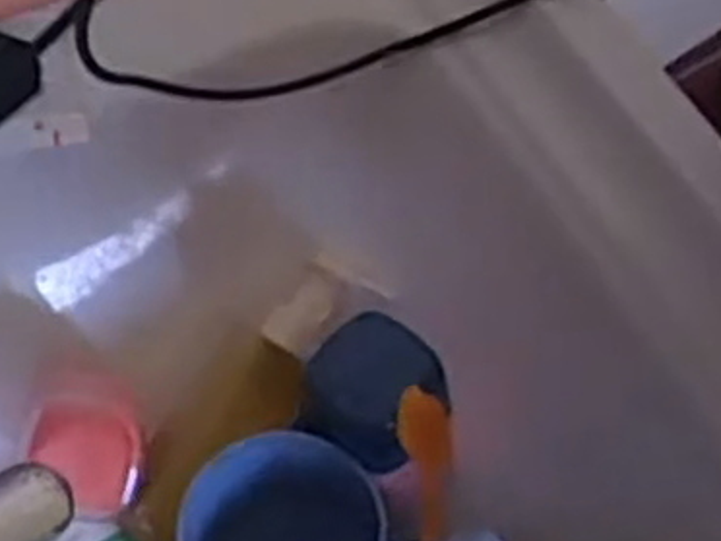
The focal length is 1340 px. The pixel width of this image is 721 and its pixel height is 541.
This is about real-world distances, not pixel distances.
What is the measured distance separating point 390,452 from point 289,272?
0.408 ft

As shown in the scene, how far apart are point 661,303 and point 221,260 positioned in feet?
0.69

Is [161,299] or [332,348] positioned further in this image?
[161,299]

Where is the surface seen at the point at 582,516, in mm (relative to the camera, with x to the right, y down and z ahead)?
(95, 106, 583)

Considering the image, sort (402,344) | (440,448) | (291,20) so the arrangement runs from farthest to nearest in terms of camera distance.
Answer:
1. (291,20)
2. (402,344)
3. (440,448)

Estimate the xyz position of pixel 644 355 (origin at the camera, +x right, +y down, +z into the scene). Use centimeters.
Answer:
(11.8, 3.5, 56.8)

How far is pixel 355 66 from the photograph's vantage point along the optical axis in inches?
24.81

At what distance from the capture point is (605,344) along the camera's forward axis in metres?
0.58

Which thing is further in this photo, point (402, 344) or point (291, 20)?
point (291, 20)

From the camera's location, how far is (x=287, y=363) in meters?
0.64

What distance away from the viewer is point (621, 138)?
0.60 m

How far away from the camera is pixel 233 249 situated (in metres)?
0.65

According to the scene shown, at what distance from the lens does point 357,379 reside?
573 mm

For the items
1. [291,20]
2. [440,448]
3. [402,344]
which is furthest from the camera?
[291,20]

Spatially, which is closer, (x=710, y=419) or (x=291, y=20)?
(x=710, y=419)

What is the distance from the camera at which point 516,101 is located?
0.61 m

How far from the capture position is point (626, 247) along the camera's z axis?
1.924 feet

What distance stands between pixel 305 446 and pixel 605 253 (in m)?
0.15

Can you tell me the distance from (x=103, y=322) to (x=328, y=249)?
115 millimetres

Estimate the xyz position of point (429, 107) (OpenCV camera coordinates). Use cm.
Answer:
(3.2, -7.6, 62.6)

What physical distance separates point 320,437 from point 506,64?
7.43 inches

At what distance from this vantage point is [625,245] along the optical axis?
1.926 feet

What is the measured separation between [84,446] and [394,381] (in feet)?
0.44
